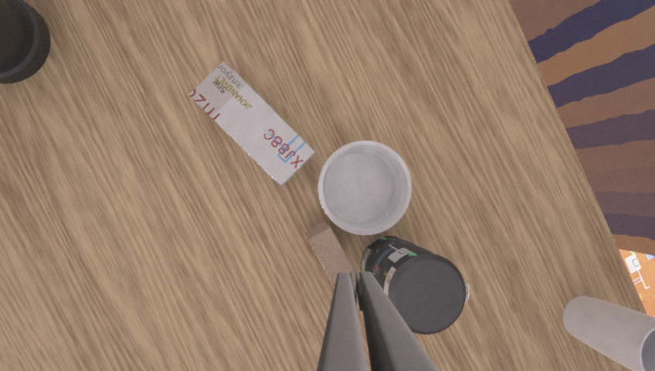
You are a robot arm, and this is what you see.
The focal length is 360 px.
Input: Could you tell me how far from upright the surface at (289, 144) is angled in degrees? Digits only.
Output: 90
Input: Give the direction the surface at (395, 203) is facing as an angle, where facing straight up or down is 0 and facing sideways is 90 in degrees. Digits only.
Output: 82
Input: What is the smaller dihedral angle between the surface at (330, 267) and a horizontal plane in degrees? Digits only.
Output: 0
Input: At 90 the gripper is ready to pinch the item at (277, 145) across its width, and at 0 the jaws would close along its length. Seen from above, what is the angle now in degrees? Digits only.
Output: 46
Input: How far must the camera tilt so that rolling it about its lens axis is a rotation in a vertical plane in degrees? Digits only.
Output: 84
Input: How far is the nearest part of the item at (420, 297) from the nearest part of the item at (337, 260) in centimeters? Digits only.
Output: 1.8
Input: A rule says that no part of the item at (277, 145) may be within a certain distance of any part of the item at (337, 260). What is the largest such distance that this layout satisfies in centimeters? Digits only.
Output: 5.7
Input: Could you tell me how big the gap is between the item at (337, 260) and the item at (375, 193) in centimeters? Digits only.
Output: 0.5
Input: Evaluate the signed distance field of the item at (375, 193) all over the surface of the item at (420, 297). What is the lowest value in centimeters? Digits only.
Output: 1.3
